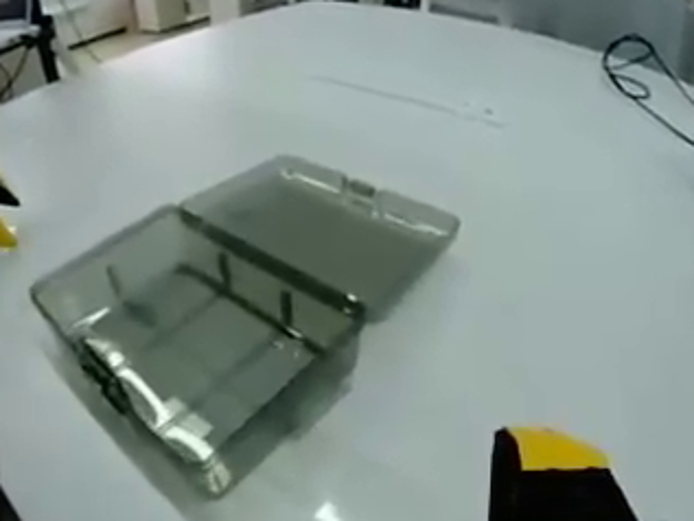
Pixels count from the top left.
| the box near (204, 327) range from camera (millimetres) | 272 |
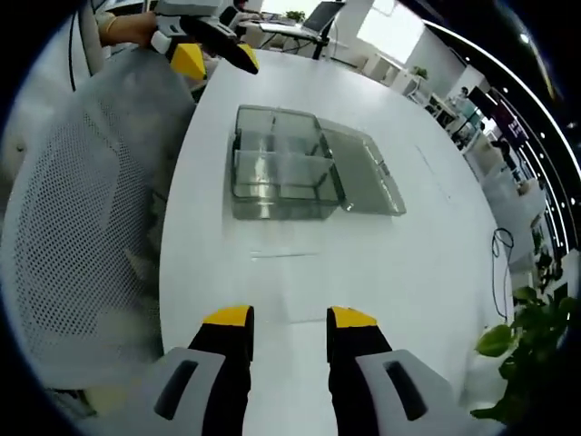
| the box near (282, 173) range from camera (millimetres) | 222 |
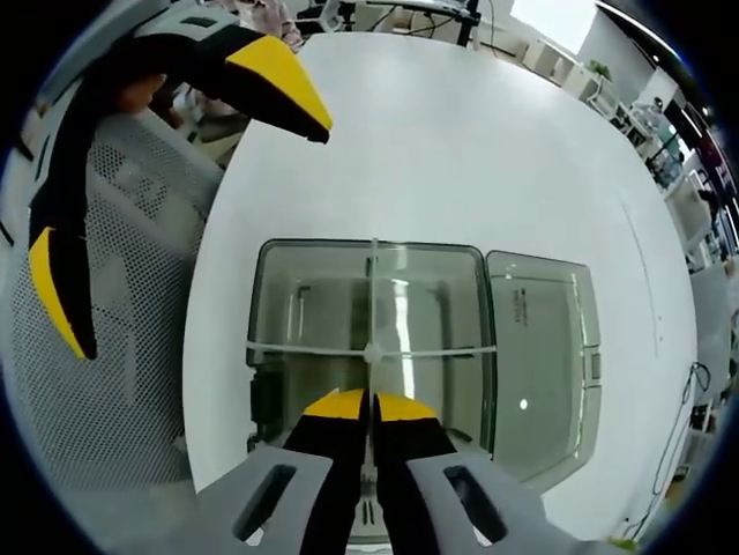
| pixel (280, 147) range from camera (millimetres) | 196 |
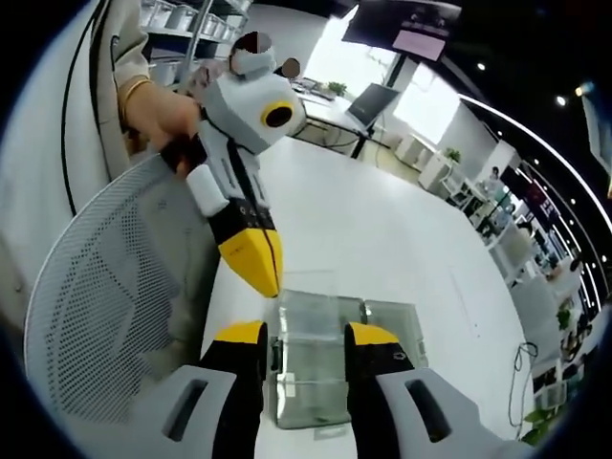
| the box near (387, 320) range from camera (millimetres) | 262 |
